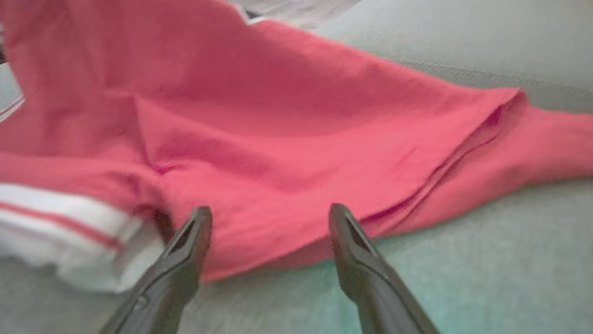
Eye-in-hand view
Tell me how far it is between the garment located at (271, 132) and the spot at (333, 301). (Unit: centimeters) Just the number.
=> 10.3
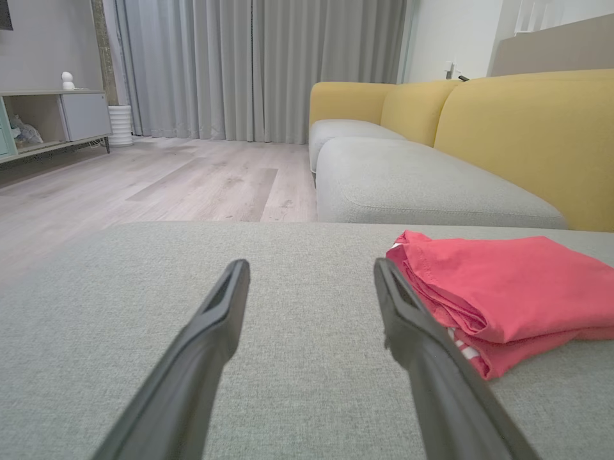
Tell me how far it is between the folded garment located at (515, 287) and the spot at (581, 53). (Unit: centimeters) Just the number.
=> 139.0
